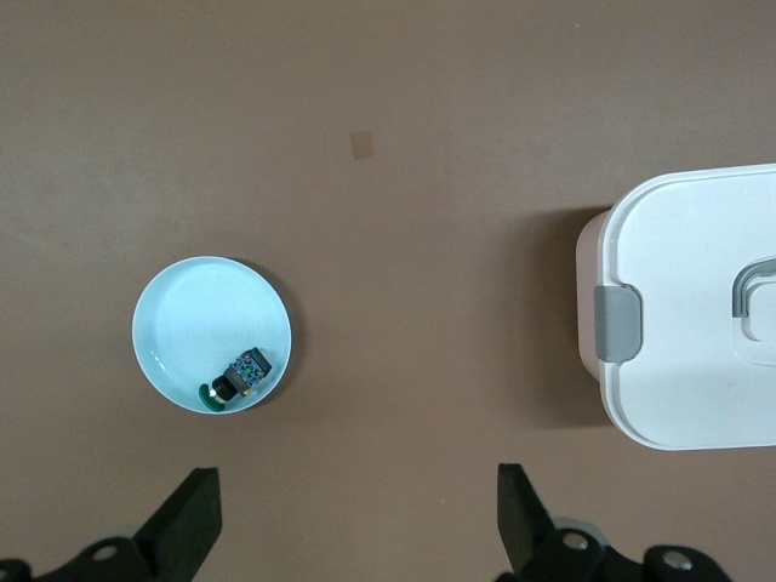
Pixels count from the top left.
- move to the light blue plate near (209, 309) in tool frame (cm; use signs: + is right and up and forward): -21, 1, 39
